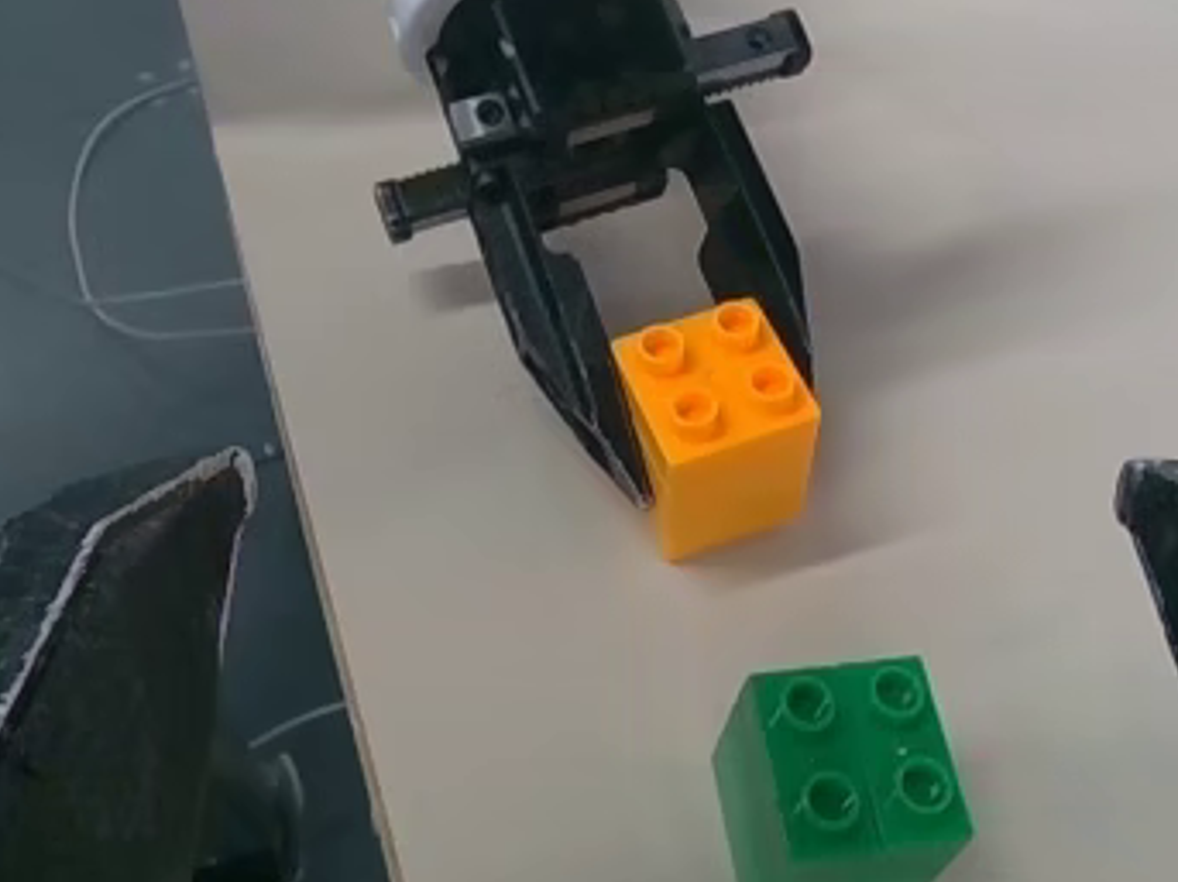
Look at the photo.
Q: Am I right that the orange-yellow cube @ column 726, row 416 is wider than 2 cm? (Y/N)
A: Y
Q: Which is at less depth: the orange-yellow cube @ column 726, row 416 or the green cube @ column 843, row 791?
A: the green cube
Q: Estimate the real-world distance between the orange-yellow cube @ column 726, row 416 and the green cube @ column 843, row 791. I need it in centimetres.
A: approximately 7.0 cm
